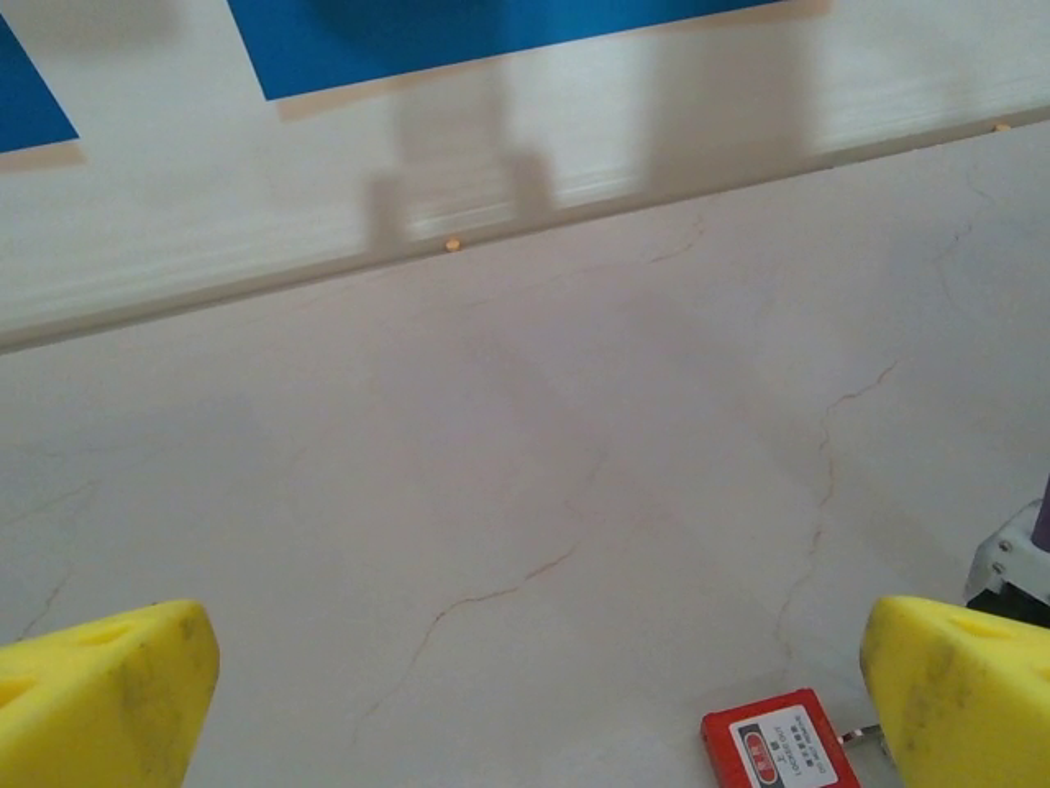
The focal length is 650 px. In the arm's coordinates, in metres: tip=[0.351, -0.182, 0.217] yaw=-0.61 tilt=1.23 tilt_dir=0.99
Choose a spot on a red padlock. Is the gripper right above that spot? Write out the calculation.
Red padlock: pixel (783, 751)
Going straight down, the gripper lands: below the picture
Gap right in the picture ≈ 0.079 m
Gap up in the picture ≈ 0.032 m
Picture right, in the arm's axes = (cos(yaw), sin(yaw)) = (cos(-0.61), sin(-0.61)) = (0.820, -0.573)
Picture up, in the arm's axes = (-sin(yaw), cos(yaw)) = (0.573, 0.820)
Move = gap right * picture right + gap up * picture up = 0.079 * (0.820, -0.573) + 0.032 * (0.573, 0.820) = (0.083, -0.019) m
New position = tip + move = (0.351, -0.182) + (0.083, -0.019) = (0.434, -0.201) m
Distance to move = sqrt(0.083^2 + (-0.019)^2) = 0.085 m
Lined up (within 0.02 m)? 0.085 >= 0.02, so no
